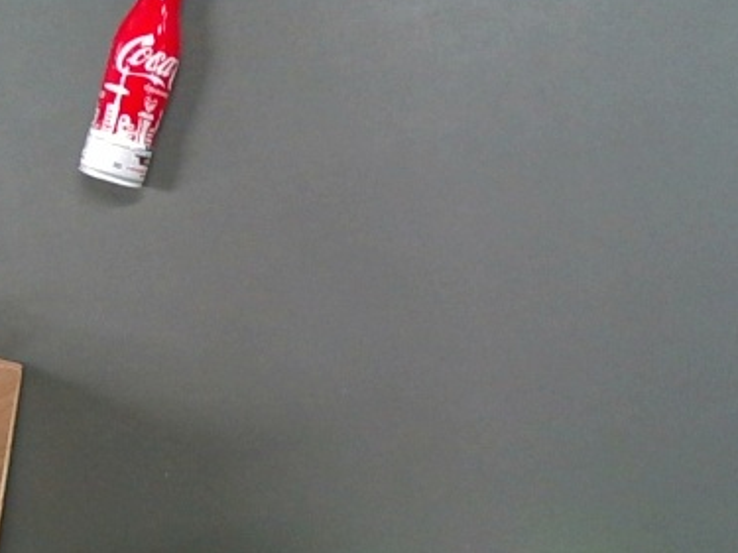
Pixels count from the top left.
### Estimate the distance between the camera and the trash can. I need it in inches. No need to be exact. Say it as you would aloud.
Not in this picture.

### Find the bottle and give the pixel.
(138, 69)

